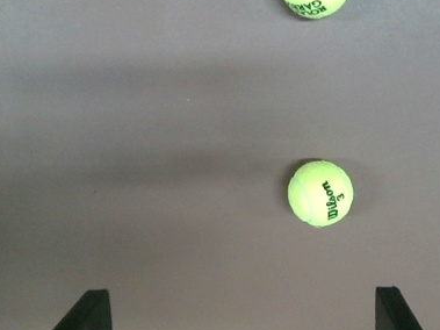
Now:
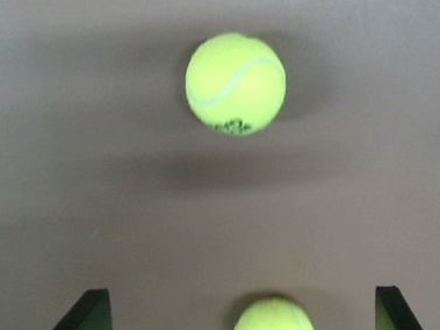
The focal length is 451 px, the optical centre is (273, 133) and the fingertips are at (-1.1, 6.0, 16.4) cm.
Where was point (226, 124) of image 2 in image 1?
[309, 4]
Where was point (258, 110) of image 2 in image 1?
out of view
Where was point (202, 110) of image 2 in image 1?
out of view
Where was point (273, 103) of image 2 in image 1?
out of view
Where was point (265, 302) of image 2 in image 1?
[316, 161]
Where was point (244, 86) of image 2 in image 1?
out of view
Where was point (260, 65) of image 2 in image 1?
out of view
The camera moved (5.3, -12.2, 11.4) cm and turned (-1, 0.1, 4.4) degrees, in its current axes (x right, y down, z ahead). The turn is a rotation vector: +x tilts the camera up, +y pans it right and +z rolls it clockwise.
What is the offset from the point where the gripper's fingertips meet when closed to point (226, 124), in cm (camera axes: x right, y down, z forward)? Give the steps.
Match in image 1: (309, 4)
Lens distortion: small
Without the rotation = (309, 4) rotated by (1, -0.1, -4.4) degrees = (298, -7)
Disparity in y = -7 - 124 = -131 px
Pixels from centre = -7 - 133 = -140 px
Depth = (focal length * move down - pixels from centre * move ahead) / disparity = (451 * (-12.2) - (-140) * 11.4) / (-131) = (-5502.2 - (-1596)) / (-131) = -3906.2 / (-131) = 29.8 cm
Right of the camera = (x - centre x) * depth / focal length = (226 - 273) * 29.8 / 451 = -3.1 cm
Down from the camera = (y - centre y) * depth / focal length = (124 - 133) * 29.8 / 451 = -0.6 cm
From the fingertips = (right, down, depth) - fingertips = (-3.1, -0.6, 29.8) - (-1.1, 6.0, 16.4) = (-2.0, -6.6, 13.4) cm
Between the fingers? no
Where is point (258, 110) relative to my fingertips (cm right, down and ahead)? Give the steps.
Match in image 1: out of view, so can't triangulate
Depth ~ 29.4 cm
Right of the camera = (x - centre x) * depth / focal length = (258 - 273) * 29.4 / 451 = -1.0 cm
Down from the camera = (y - centre y) * depth / focal length = (110 - 133) * 29.4 / 451 = -1.5 cm
From the fingertips = (right, down, depth) - fingertips = (-1.0, -1.5, 29.4) - (-1.1, 6.0, 16.4) = (0.1, -7.5, 13.0) cm
Between the fingers? no
